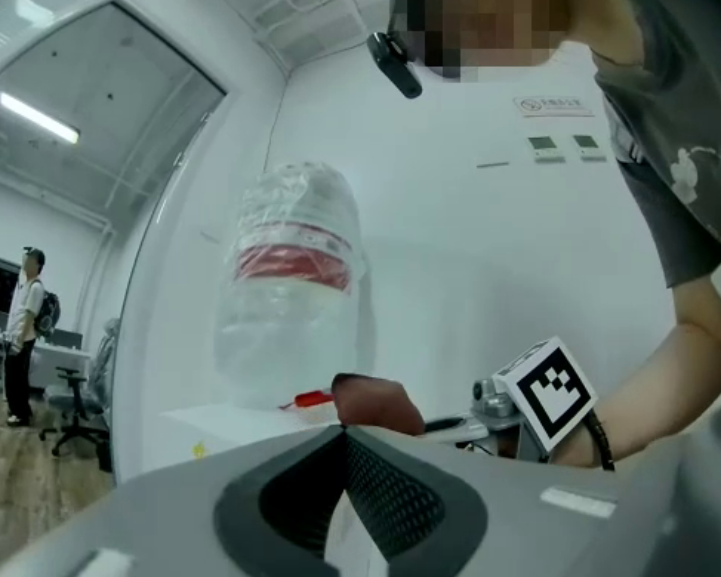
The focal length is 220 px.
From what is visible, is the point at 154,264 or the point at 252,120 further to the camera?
the point at 252,120

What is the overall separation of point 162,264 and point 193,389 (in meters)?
0.448

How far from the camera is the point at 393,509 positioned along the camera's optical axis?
5.8cm

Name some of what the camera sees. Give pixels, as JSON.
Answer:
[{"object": "person", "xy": [25, 333]}, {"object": "glass partition", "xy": [95, 210]}]

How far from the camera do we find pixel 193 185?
741mm

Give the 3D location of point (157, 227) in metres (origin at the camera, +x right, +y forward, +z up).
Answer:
(-0.725, 0.632, 0.248)

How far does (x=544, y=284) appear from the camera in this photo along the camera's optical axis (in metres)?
0.372

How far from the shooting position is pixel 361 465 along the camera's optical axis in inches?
3.11

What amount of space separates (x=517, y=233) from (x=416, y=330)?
30.1 centimetres

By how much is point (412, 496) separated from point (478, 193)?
58.7 centimetres

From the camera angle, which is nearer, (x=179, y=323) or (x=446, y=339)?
(x=446, y=339)

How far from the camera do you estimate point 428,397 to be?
1.269ft

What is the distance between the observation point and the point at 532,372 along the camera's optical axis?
14.2cm

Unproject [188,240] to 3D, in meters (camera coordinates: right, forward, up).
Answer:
(-0.623, 0.694, 0.195)

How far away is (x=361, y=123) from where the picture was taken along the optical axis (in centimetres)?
75.5

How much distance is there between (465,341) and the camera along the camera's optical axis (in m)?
0.399

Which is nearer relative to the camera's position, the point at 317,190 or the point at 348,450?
the point at 348,450

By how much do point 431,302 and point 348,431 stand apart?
39.1 cm
